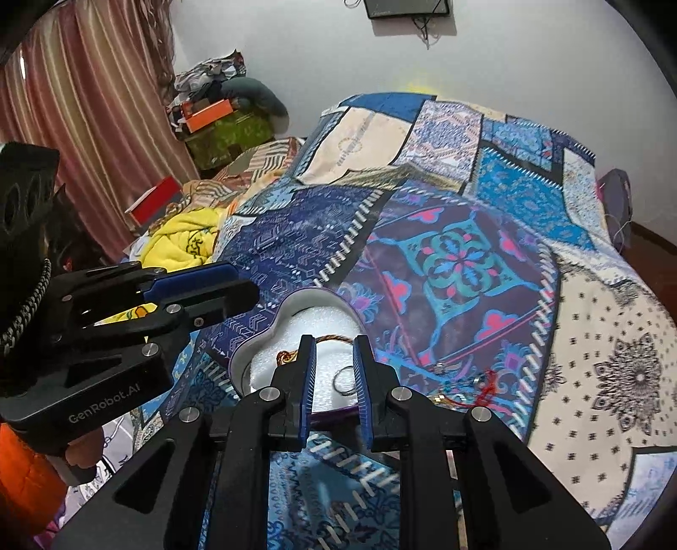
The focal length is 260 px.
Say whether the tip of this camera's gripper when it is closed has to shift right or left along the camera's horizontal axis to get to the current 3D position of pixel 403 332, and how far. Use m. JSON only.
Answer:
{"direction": "right", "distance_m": 0.058}

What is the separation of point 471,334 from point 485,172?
0.416 m

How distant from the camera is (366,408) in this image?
2.98 inches

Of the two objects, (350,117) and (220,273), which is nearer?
(220,273)

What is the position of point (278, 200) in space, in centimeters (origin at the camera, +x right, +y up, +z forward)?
(-7.9, 12.3, 38.7)

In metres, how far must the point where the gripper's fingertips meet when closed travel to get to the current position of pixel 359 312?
0.092

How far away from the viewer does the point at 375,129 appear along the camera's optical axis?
545 mm

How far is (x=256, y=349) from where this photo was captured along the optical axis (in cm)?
18.4

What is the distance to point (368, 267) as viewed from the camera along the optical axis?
0.790ft

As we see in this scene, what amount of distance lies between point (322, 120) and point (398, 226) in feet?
1.654

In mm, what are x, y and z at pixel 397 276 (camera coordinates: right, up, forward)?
(60, 3, 228)

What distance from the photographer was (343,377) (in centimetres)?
15.7

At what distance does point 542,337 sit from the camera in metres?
0.161

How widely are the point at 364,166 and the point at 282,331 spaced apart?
0.425 meters

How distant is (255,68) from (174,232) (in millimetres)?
1512

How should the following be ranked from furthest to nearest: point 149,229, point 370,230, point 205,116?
point 205,116 → point 149,229 → point 370,230

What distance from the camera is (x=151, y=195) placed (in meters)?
0.970

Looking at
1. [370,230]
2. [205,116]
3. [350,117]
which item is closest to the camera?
[370,230]

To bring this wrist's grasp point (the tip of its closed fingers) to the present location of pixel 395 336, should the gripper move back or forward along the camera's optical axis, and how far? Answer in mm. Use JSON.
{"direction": "forward", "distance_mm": 71}

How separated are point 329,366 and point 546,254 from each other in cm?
23.9

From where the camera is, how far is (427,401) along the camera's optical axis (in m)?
0.074

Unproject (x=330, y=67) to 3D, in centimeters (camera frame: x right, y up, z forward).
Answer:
(0.5, 119.8, 111.4)

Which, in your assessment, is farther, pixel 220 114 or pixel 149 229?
pixel 220 114

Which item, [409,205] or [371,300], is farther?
[409,205]

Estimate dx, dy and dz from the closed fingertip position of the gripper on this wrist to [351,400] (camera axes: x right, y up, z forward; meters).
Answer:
(0.012, -0.035, 0.014)

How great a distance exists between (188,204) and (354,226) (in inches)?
33.36

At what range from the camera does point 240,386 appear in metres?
0.165
